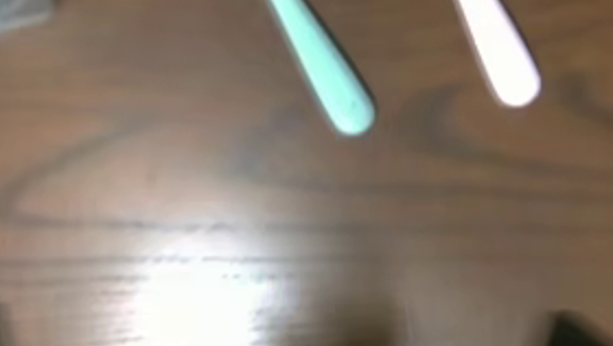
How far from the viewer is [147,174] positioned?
382mm

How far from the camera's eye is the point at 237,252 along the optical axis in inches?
15.30

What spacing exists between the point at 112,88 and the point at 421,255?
18.5 cm

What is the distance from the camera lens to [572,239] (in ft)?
1.235

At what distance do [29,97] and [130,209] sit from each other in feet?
0.269

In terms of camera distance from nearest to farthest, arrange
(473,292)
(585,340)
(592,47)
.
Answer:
(585,340) < (592,47) < (473,292)

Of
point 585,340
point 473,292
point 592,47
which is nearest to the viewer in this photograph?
point 585,340

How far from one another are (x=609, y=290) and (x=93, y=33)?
29.9 cm

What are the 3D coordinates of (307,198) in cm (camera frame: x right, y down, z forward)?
(0.0, 1.3, 38.0)

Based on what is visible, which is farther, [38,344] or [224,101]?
[38,344]

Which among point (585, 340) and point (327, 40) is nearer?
point (585, 340)

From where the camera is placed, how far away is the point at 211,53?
36.5cm

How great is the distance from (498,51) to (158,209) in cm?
19.5

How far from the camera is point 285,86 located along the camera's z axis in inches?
14.44

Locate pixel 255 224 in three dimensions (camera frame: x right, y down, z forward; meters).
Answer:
(-0.028, 0.027, 0.385)

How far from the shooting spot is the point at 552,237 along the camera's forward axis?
1.236ft

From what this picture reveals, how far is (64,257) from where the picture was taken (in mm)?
395

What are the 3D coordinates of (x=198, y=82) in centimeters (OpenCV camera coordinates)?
(-5.7, -4.8, 36.9)

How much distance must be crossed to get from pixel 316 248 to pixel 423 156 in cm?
7.5

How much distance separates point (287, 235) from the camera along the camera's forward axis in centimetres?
38.5

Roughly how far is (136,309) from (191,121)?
111 mm

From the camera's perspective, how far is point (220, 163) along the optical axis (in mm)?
378
